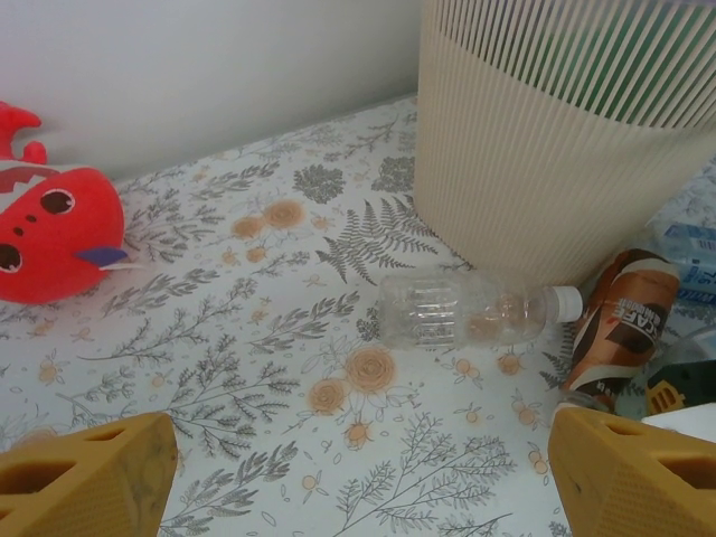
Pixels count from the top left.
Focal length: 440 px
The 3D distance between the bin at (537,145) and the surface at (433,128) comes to 0.102 m.
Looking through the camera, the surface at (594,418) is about 0.083 m away.
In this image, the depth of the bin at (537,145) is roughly 0.285 m.
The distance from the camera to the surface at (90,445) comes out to 0.076 m.
